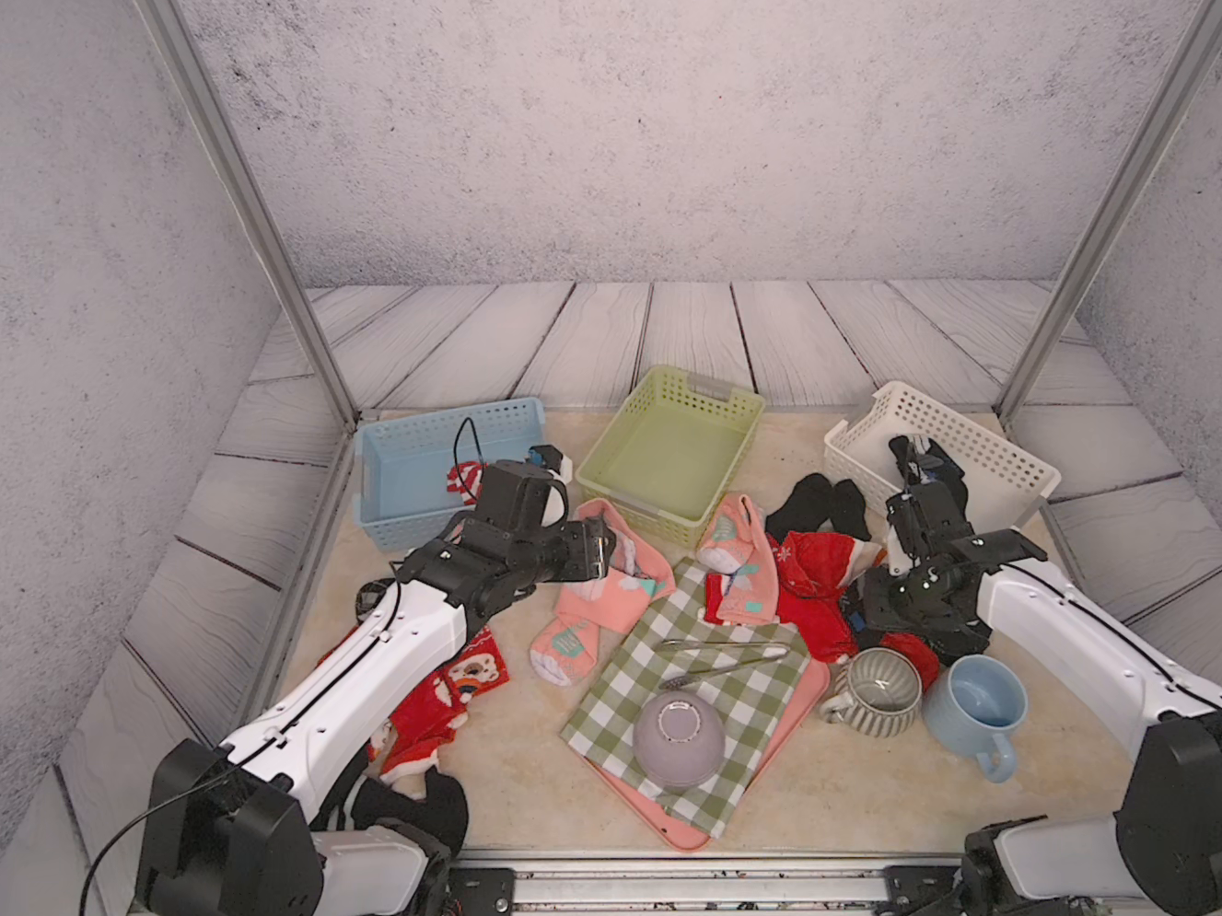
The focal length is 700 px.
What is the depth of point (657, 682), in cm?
90.2
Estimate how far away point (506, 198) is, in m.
0.98
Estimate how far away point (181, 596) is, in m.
0.82
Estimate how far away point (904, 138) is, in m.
0.92
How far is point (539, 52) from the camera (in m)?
0.84
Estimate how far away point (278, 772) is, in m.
0.42
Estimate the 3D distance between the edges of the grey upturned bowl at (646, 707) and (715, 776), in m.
0.11
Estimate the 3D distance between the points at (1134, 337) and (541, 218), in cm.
84.5
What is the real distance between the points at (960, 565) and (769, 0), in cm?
66.1
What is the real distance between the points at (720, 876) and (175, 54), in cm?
112.4
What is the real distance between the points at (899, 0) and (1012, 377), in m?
0.67
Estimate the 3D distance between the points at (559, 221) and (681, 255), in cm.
18.8
